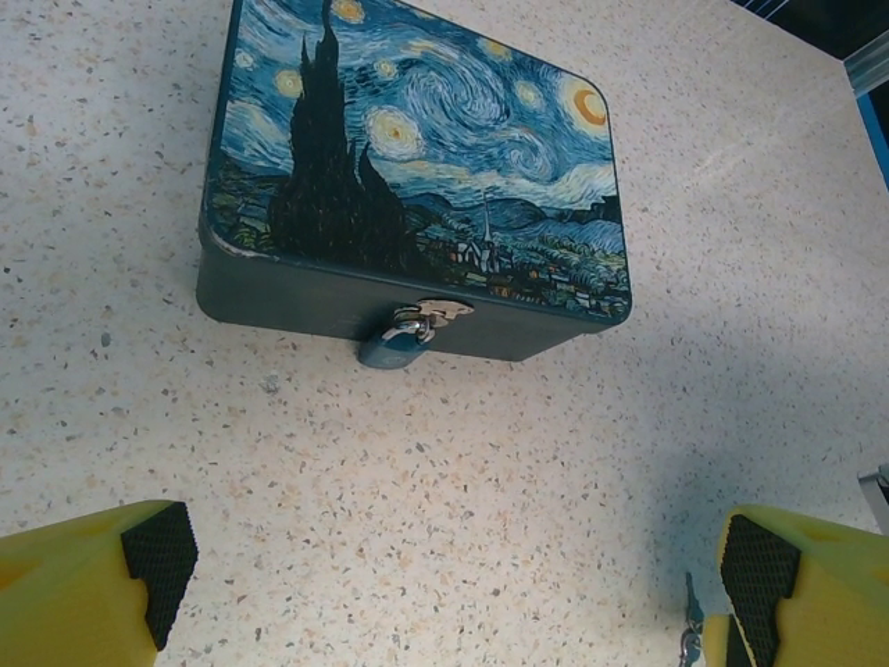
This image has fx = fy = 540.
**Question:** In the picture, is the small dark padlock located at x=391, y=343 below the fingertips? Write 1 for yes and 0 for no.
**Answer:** 0.

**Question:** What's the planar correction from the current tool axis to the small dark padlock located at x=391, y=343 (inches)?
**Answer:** Left: 1.0in; down: 1.4in.

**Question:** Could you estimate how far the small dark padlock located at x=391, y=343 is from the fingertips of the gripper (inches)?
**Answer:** 5.5in.

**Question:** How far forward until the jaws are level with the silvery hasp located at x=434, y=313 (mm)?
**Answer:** 122mm.

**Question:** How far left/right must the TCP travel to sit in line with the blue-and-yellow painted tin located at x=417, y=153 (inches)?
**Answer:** Left: 0.6in.

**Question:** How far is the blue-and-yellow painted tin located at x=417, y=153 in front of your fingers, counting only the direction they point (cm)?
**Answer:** 14.5cm.

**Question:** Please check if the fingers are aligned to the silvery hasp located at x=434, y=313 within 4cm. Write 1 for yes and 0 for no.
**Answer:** 1

